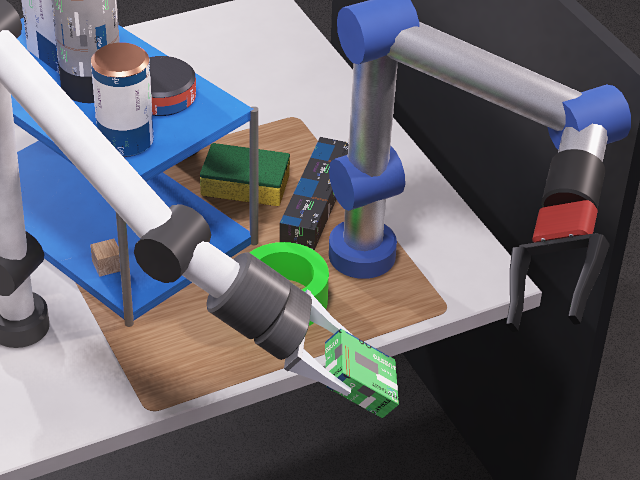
Query: What's the distance to the spot at pixel (29, 155) from the camera position?
(A) 7.0 feet
(B) 2.4 feet
(C) 11.9 feet
(D) 4.1 feet
Result: (A) 7.0 feet
Query: How far are the box @ (312, 196) and the can @ (171, 85) from each other?
(A) 0.9 feet
(B) 1.5 feet
Result: (A) 0.9 feet
Query: please estimate depth for the can @ (171, 85)
(A) 10.4 feet
(B) 6.1 feet
Result: (B) 6.1 feet
